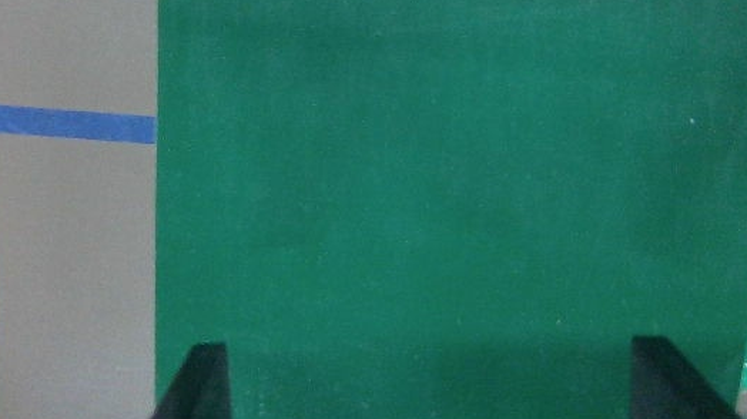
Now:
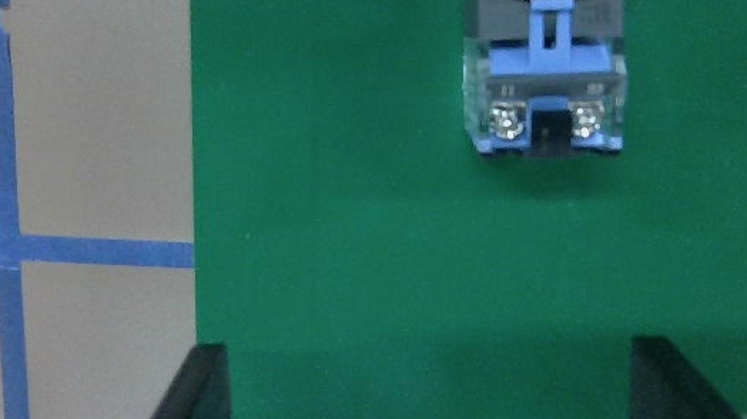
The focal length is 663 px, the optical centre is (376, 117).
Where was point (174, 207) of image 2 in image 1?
[148, 78]
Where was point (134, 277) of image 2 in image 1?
[104, 152]
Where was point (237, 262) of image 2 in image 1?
[209, 85]
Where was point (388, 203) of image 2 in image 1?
[373, 23]
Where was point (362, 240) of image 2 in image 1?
[344, 63]
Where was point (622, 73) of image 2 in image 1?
moved
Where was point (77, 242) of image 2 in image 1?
[44, 114]
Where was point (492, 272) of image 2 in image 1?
[481, 103]
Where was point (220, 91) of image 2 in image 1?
out of view
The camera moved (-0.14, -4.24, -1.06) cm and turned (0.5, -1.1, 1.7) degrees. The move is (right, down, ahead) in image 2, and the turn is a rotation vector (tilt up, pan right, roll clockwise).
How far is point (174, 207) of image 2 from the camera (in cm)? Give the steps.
Match in image 1: (148, 78)
Lens distortion: small
Corrected for the turn = (148, 78) rotated by (-0.5, 1.1, -1.7) degrees = (161, 91)
Disparity in y = 91 − 207 = -116 px
Pixels from centre = 91 − 117 = -26 px
Depth = (focal length × move down − pixels from centre × move ahead) ÷ disparity = (663 × (-4.24) − (-26) × (-1.06)) ÷ (-116) = (-2811.12 − 27.56) ÷ (-116) = -2838.68 ÷ (-116) = 24.5 cm
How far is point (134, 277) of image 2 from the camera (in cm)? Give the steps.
Match in image 1: (104, 152)
Lens distortion: small
Corrected for the turn = (104, 152) rotated by (-0.5, 1.1, -1.7) degrees = (120, 165)
Disparity in y = 165 − 277 = -112 px
Pixels from centre = 165 − 117 = 48 px
Depth = (focal length × move down − pixels from centre × move ahead) ÷ disparity = (663 × (-4.24) − 48 × (-1.06)) ÷ (-112) = (-2811.12 − (-50.88)) ÷ (-112) = -2760.24 ÷ (-112) = 24.6 cm
